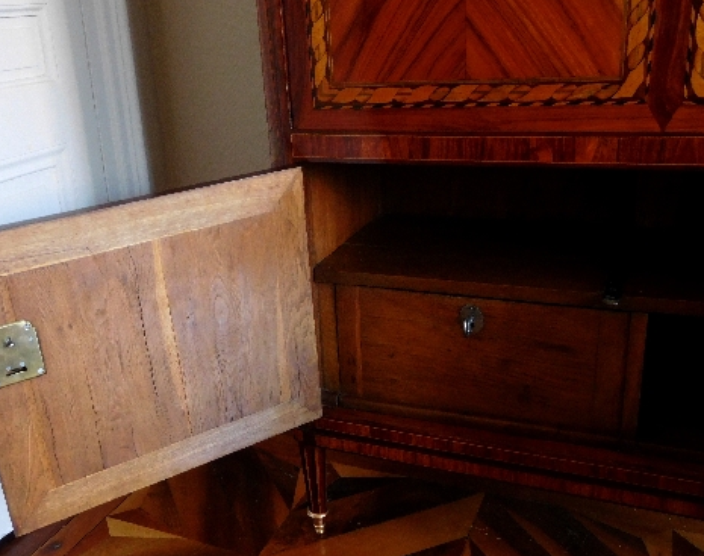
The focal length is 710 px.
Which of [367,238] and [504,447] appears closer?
[504,447]

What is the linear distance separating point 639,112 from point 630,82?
30 millimetres

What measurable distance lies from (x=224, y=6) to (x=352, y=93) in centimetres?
50

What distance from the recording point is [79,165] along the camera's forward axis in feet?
3.75

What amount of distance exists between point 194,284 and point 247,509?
0.48m

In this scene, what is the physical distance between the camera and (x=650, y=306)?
76cm

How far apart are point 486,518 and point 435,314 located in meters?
0.39

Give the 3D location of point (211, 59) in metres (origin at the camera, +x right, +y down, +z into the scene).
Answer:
(-0.24, -0.37, 1.21)

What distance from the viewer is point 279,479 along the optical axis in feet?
3.87

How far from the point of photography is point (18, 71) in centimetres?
103

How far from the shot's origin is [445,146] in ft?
2.50

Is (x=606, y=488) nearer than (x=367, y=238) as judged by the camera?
Yes

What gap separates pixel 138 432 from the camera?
0.81m

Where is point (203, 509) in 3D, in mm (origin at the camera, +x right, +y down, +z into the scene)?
(-230, 360, 1118)

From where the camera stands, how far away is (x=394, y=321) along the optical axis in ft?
2.93

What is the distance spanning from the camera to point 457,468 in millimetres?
881

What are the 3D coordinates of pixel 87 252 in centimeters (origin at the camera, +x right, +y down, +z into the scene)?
(-27, -3, 72)

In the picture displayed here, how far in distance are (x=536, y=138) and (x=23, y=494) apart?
648mm

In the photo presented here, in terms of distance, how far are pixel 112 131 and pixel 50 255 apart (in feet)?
1.77

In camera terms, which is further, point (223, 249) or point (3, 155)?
point (3, 155)

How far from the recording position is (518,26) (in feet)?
2.29
